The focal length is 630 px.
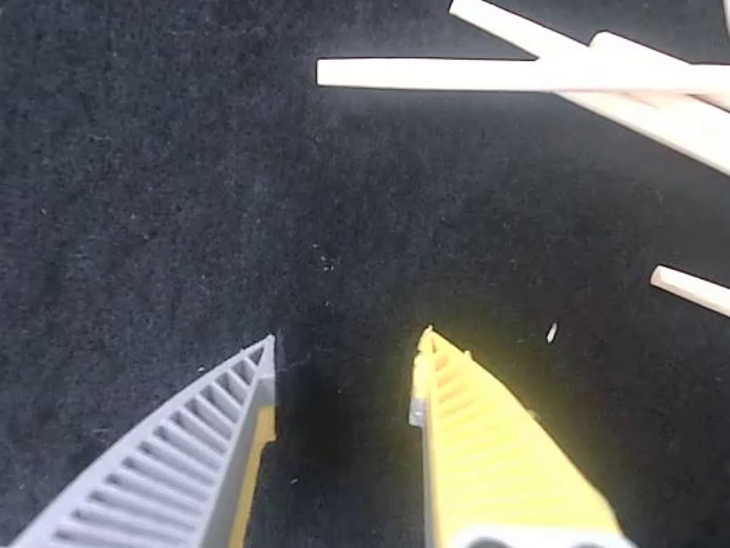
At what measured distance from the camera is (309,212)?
0.439 ft

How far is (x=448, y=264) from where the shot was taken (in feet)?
0.442

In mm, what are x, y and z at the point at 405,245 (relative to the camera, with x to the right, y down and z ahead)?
(9, -6, 135)

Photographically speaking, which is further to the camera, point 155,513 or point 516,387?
point 516,387

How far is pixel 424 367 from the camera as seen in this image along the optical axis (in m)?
0.117

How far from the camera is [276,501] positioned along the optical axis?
0.131 meters

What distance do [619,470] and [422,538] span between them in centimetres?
4.4

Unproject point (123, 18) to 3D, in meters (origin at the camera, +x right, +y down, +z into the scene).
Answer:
(-0.051, -0.054, 0.133)

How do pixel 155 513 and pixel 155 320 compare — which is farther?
pixel 155 320

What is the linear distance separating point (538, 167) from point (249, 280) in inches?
2.61

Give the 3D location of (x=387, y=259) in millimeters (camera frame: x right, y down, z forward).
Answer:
(5, -3, 134)

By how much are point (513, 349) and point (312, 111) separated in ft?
0.217

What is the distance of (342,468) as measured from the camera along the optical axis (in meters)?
0.132

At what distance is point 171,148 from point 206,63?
0.020 metres

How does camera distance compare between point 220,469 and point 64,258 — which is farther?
point 64,258

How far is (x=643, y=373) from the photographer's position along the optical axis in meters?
0.136

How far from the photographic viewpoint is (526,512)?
0.271ft

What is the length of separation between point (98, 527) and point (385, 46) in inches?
4.18

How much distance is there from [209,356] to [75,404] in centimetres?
2.8

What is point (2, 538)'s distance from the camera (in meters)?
0.127

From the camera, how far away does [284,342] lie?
0.434 ft
